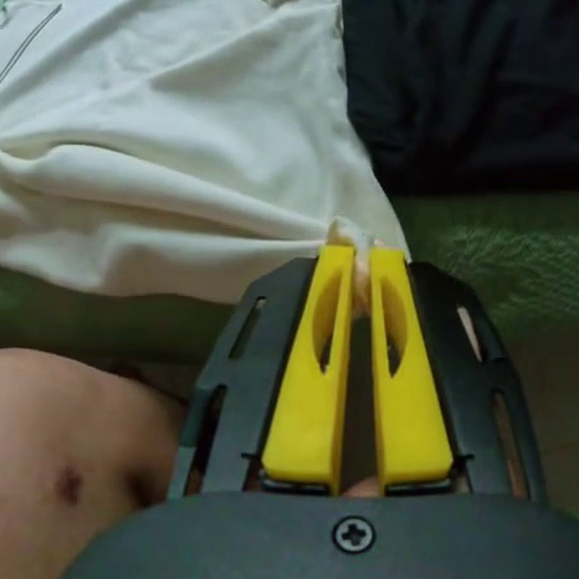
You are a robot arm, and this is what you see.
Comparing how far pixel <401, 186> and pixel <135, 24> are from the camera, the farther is pixel <135, 24>.
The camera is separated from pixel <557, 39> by 17.5 centimetres.
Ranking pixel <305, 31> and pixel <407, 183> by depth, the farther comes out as pixel <305, 31>.
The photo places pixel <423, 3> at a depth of 19.6 centimetres.
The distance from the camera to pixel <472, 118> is 17.3 centimetres.
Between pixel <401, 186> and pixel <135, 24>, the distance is 30.1 centimetres.
